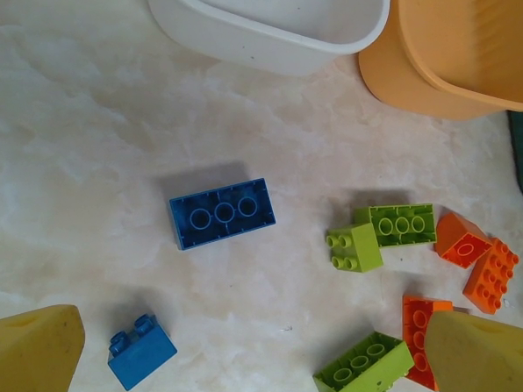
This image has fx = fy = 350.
Measured from the gripper's fingertips, the farther of the white tub located at (x=275, y=39) and the blue oblong brick located at (x=222, y=213) is the white tub.
In the camera's frame, moving the blue oblong brick located at (x=222, y=213) to where the small blue brick located at (x=141, y=351) is takes 4.0 cm to the left, 7.2 cm down and 3.9 cm back.
